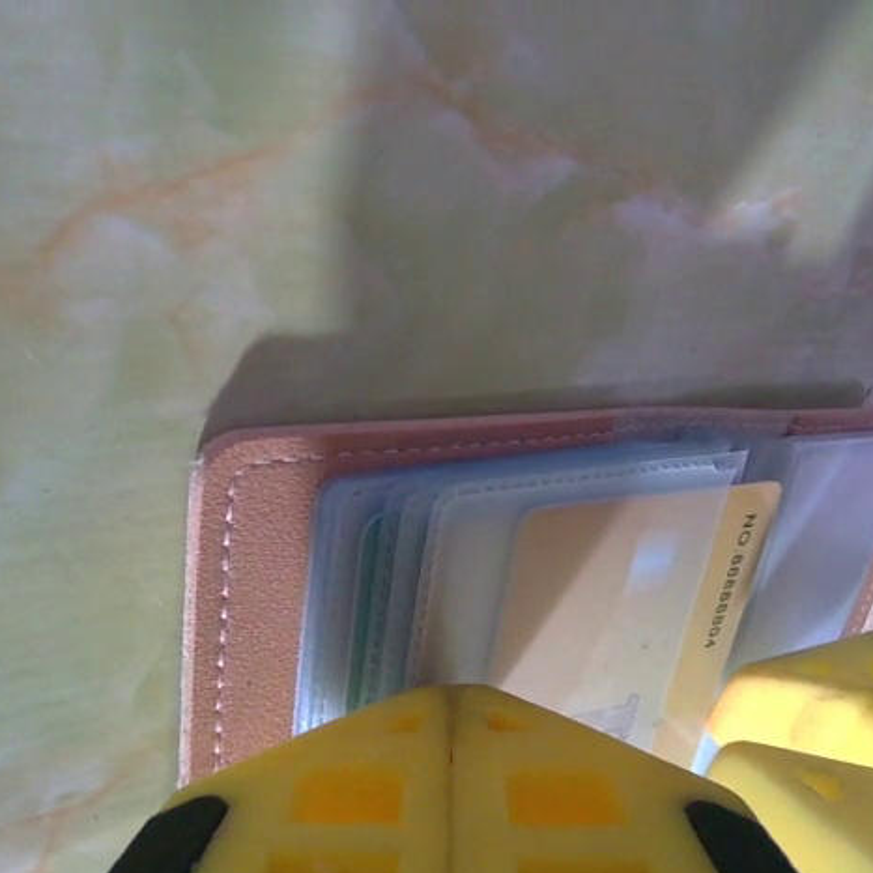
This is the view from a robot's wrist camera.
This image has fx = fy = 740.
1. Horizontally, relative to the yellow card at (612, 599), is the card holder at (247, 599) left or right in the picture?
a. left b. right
a. left
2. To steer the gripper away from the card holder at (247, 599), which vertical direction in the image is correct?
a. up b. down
b. down
